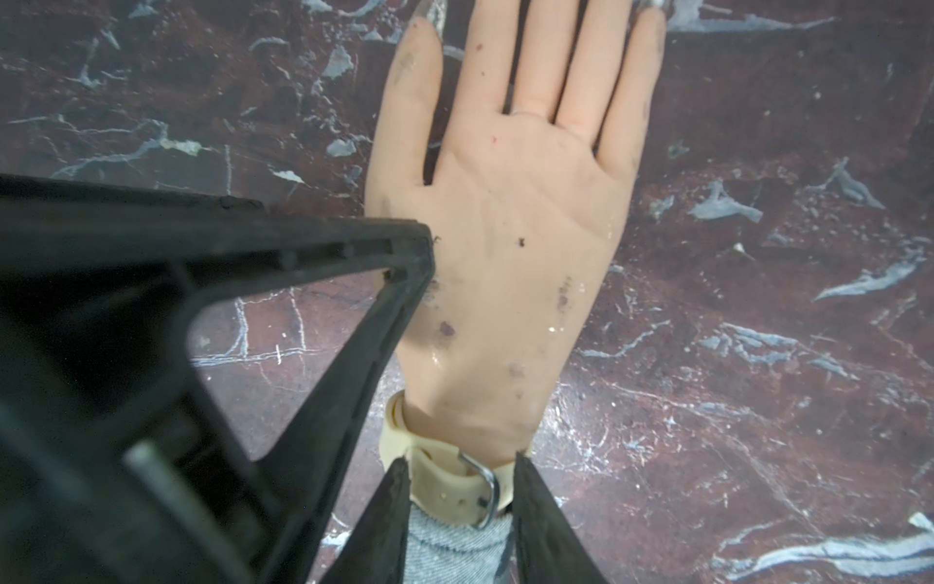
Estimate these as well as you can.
1. Sideways adjustment for the metal buckle seen at [491, 505]? No need to be exact. Reply in plain English.
About 1 cm to the right, I think.
2. To have my jaws aim straight at the metal buckle seen at [491, 505], which way in my camera view: up or down? Reply in plain English.
Down in the wrist-cam view.
3. What distance is the metal buckle seen at [491, 505] from the camera at? No need to be exact. Reply in plain English.
That's 10 cm.
